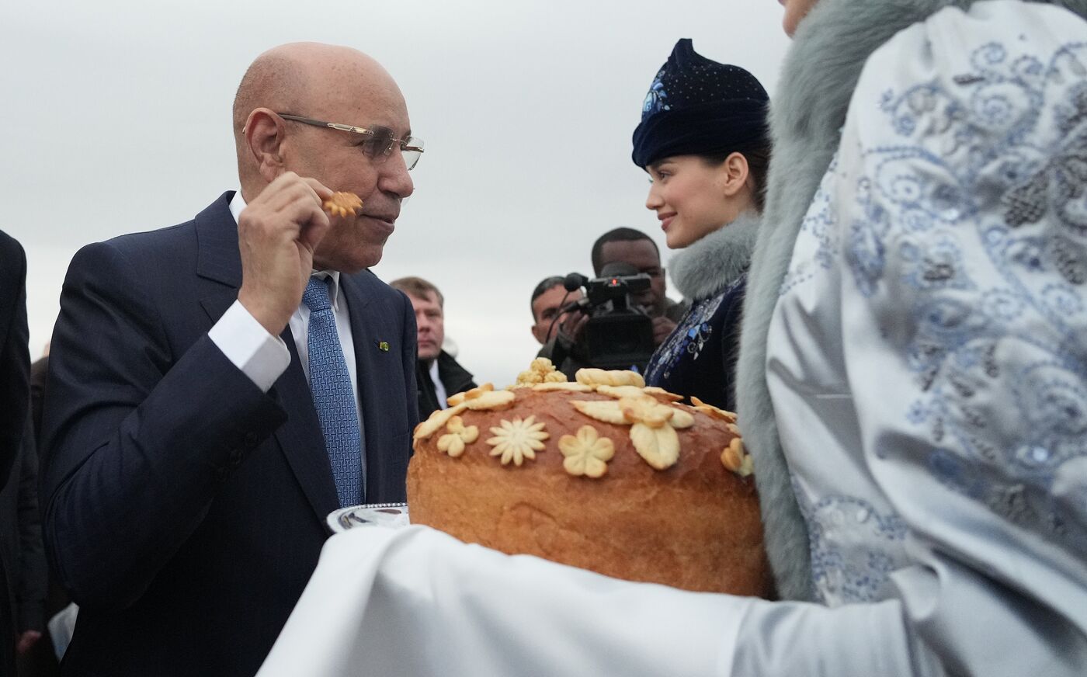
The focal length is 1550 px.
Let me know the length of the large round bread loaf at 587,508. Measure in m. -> 0.299m.
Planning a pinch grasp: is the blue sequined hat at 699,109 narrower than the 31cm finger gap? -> Yes.
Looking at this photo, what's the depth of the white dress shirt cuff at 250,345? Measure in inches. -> 63.7in.
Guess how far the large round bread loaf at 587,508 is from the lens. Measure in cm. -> 129.7cm.
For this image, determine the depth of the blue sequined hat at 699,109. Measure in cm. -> 200.5cm.
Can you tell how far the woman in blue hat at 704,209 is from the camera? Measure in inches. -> 80.3in.
